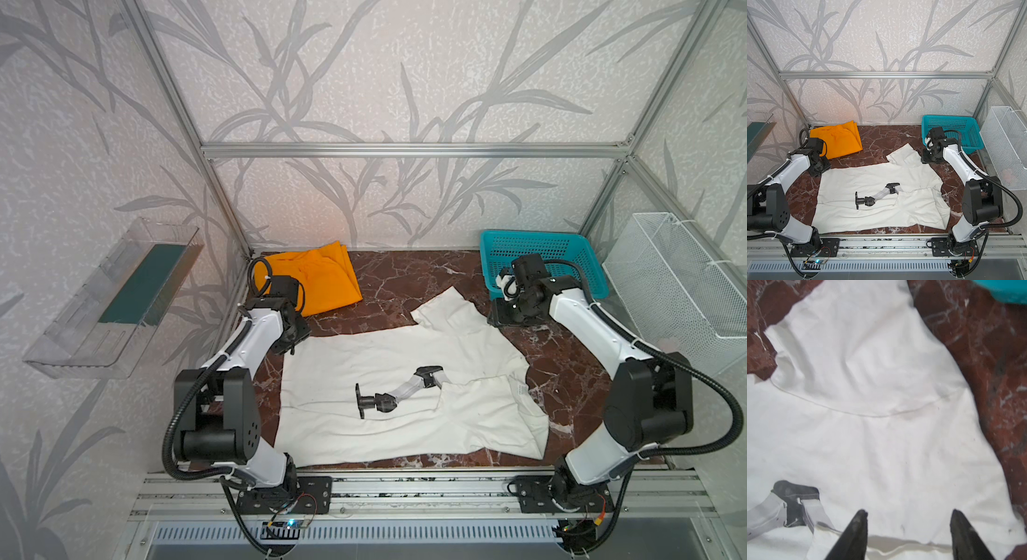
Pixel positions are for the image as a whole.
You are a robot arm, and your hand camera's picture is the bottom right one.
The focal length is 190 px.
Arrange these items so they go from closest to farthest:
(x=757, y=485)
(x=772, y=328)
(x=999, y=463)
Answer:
1. (x=999, y=463)
2. (x=772, y=328)
3. (x=757, y=485)

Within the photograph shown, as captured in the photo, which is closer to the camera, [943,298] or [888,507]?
[943,298]

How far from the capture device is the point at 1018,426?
0.592 ft

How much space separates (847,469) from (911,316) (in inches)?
7.26

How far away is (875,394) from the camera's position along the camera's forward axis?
0.735 feet

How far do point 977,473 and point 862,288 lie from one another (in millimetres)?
226

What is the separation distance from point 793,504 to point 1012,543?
27.4 cm

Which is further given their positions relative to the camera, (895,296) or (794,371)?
(794,371)

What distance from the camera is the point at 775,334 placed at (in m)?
0.236

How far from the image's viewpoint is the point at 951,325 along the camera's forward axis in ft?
0.617

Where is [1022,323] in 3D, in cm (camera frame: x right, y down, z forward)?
(13.0, -8.7, 16.6)

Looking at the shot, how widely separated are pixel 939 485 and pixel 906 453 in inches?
1.97

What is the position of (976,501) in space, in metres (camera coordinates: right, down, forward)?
(0.096, 0.081, 0.201)

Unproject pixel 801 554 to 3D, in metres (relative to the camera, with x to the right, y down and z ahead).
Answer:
(-0.117, 0.175, 0.291)

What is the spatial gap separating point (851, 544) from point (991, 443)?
0.170m

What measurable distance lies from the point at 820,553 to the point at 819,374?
223 mm

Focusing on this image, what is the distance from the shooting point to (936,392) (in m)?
0.200

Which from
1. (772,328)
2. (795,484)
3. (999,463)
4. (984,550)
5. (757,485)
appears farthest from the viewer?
(757,485)

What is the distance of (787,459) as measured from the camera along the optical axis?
0.904 ft

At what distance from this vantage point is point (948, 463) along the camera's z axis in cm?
20.5

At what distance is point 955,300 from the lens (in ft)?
0.601

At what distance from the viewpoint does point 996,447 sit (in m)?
0.190

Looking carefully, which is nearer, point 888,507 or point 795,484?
point 888,507
